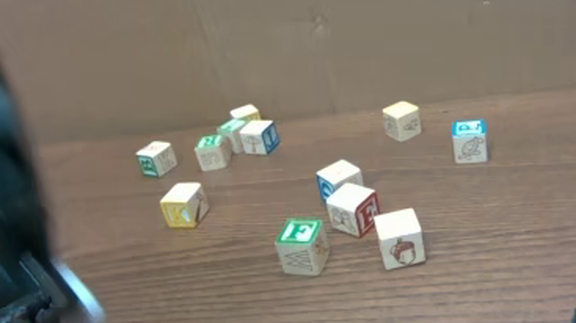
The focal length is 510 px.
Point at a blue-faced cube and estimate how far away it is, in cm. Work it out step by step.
Location: (466, 129)
Edge pixels: (470, 119), (470, 162)
Size in the image = 162 - 119 = 43 px
Physical size ≈ 4.0 cm
Distance from the camera = focal length × physical size / size in the image = 510 × 4.0 / 43 = 47.4 cm
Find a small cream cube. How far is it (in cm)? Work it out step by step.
Location: (401, 115)
Edge pixels: (398, 102), (405, 140)
Size in the image = √((405 - 398)² + (140 - 102)²) = 39 px
Physical size ≈ 4.2 cm
Distance from the camera = focal length × physical size / size in the image = 510 × 4.2 / 39 = 54.9 cm
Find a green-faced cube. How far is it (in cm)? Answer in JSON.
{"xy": [156, 156], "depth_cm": 58.2}
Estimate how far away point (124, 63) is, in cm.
70.2
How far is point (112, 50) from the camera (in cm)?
69.7
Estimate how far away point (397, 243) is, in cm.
36.6
